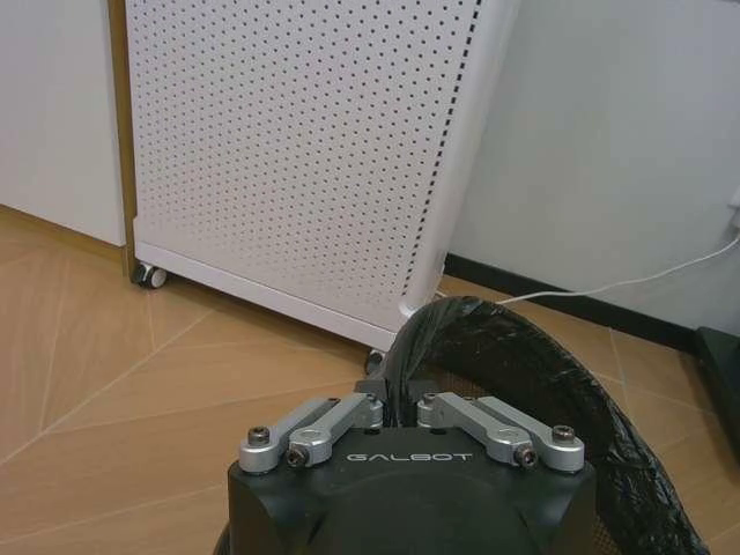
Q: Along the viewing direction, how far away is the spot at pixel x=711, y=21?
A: 82.9 centimetres
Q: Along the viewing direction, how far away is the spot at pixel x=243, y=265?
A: 79.3 centimetres
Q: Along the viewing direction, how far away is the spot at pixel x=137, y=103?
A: 73.2 centimetres
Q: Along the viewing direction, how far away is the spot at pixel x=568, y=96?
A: 95.4 centimetres
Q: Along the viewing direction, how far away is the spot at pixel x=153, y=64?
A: 69.3 centimetres
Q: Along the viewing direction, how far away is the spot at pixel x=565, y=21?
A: 90.2 centimetres
